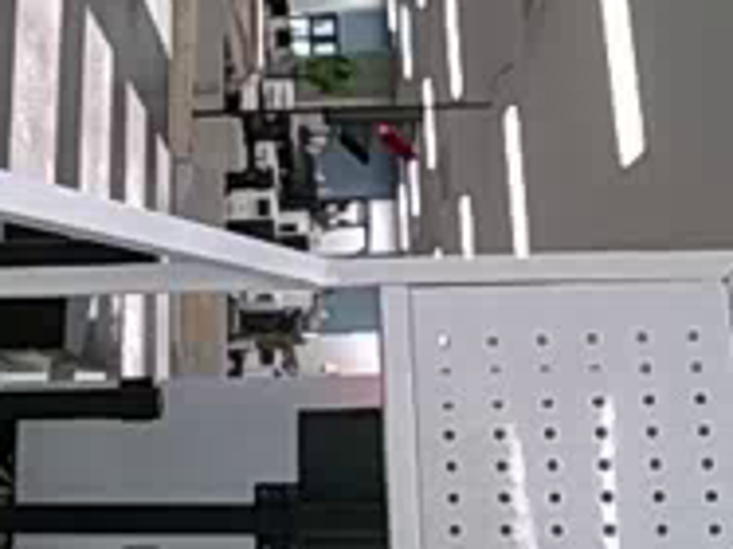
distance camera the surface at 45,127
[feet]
About 11.8ft

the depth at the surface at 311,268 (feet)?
About 1.5ft

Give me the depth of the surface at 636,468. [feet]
About 1.5ft

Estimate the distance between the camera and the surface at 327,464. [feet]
About 4.7ft

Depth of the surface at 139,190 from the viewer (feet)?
About 17.6ft

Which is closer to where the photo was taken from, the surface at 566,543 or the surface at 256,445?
The surface at 566,543

